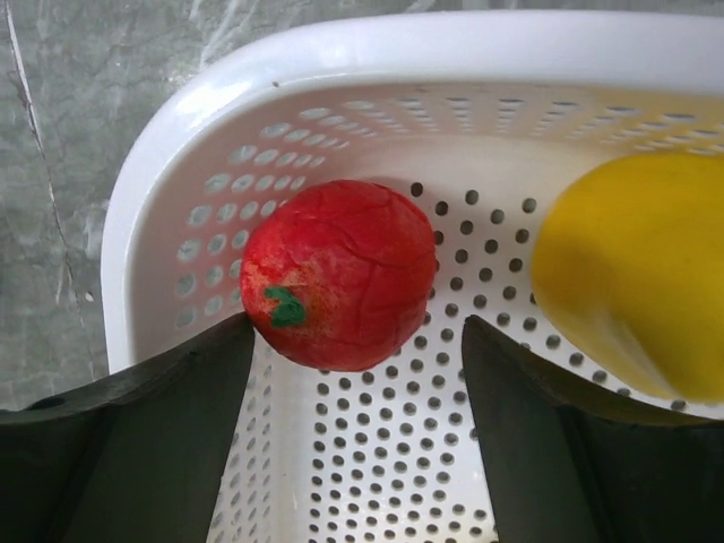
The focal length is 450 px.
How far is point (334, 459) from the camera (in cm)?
23.0
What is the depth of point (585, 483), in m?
0.063
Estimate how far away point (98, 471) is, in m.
0.067
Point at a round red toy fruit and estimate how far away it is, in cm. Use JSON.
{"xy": [337, 268], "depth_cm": 12.4}
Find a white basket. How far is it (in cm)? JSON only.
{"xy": [473, 112], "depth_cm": 11.2}
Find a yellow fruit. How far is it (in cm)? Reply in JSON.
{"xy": [629, 251], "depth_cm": 10.7}
